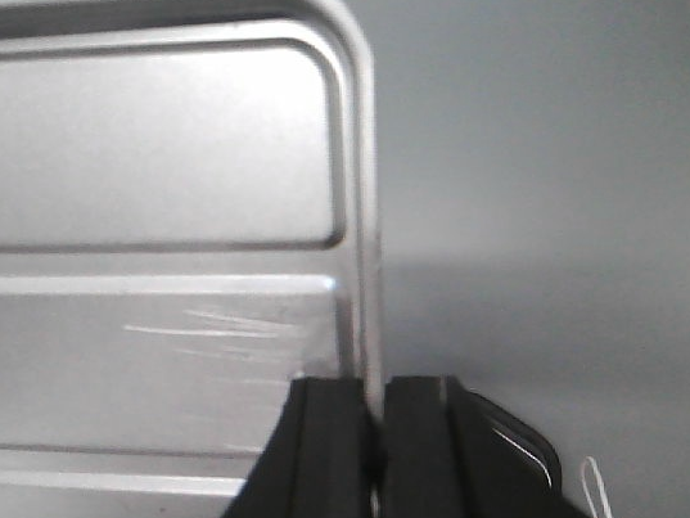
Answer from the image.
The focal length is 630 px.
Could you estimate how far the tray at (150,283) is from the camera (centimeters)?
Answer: From the viewpoint of this photo, the tray at (150,283) is 14.0 cm away.
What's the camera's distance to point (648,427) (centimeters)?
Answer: The distance from the camera to point (648,427) is 94.5 cm.
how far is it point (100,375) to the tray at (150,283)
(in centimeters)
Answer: The direct distance between point (100,375) and the tray at (150,283) works out to 2.6 cm.
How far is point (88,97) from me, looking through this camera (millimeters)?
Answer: The estimated depth of point (88,97) from the camera is 133 mm.
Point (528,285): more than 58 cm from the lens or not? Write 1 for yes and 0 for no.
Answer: 1
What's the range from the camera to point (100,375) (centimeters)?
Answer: The distance from the camera to point (100,375) is 14.7 cm.
